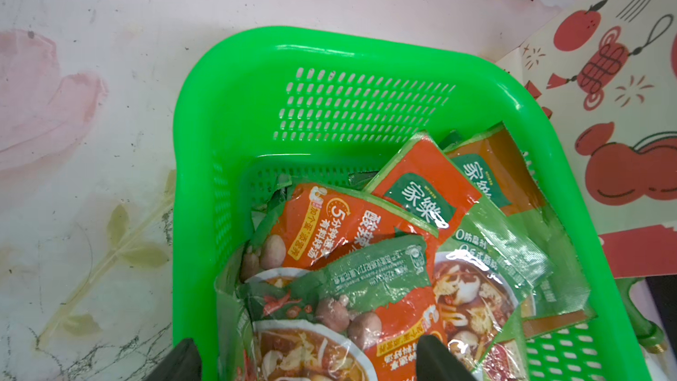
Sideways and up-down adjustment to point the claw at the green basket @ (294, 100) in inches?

0.4in left and 1.5in up.

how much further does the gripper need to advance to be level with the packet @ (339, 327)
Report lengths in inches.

Around 2.0in.

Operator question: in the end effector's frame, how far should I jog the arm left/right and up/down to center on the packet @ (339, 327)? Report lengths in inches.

0.7in right and 2.1in down.

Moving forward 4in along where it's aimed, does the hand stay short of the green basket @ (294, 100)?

Yes.

